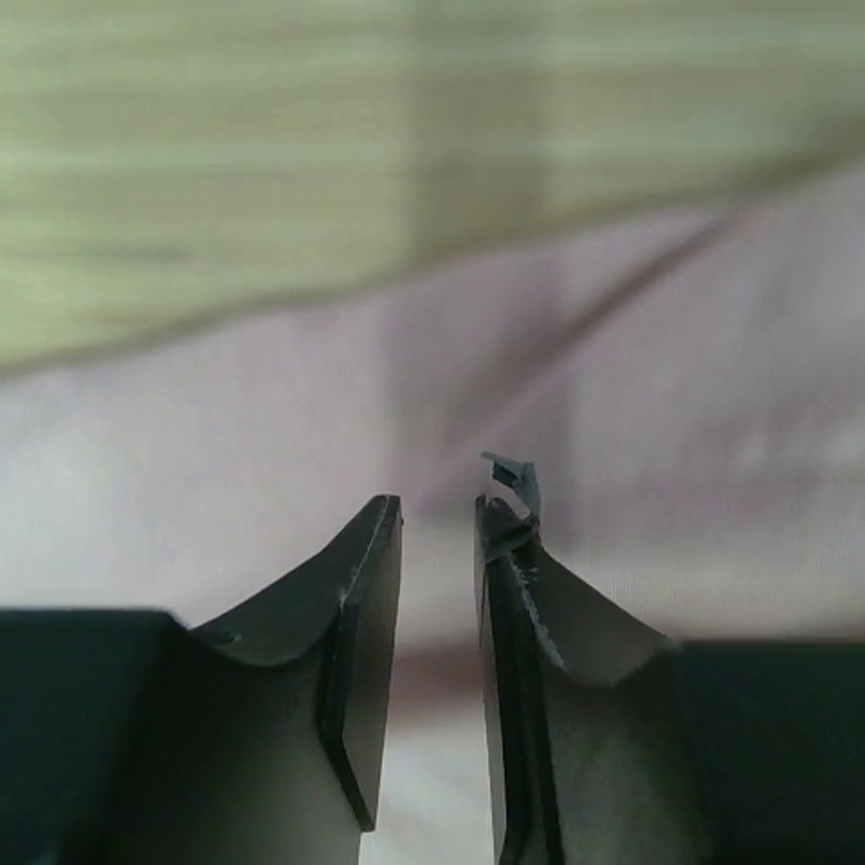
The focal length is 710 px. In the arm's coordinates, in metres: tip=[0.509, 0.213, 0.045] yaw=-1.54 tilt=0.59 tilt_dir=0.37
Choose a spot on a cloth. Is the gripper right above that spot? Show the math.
Cloth: at (759, 397)
Going straight down, the gripper lands at: (451, 487)
Gap right in the picture ≈ 0.065 m
Gap up in the picture ≈ 0.025 m
Picture right, in the arm's axes = (cos(yaw), sin(yaw)) = (cos(-1.54), sin(-1.54)) = (0.031, -1.000)
Picture up, in the arm's axes = (-sin(yaw), cos(yaw)) = (1.000, 0.031)
Move = gap right × picture right + gap up × picture up = 0.065 × (0.031, -1.000) + 0.025 × (1.000, 0.031) = (0.027, -0.064) m
New position = tip + move = (0.509, 0.213) + (0.027, -0.064) = (0.536, 0.149) m
Distance to move = √(0.027² + (-0.064)²) = 0.069 m
Lined up (within 0.02 m)? 0.069 ≥ 0.02, so no
